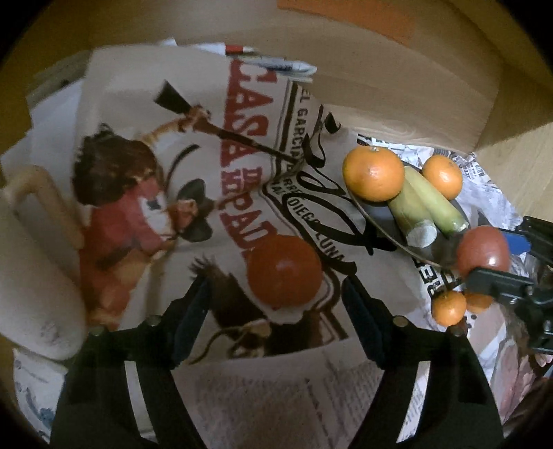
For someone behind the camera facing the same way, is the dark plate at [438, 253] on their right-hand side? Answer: Yes.
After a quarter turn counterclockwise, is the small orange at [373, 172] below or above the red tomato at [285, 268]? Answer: Above.
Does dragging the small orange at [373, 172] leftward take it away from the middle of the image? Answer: No.
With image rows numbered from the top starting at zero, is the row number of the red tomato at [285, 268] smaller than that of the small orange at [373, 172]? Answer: No.
